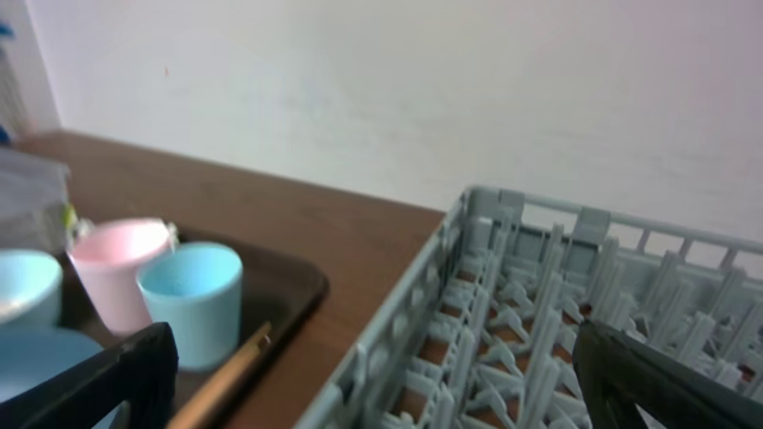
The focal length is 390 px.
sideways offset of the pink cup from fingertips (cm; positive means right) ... -23.9
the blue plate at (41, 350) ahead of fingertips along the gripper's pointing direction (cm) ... 14.1
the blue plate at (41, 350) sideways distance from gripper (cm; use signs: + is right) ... -24.9
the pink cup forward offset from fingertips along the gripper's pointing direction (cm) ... 24.1
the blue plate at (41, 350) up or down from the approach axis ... down
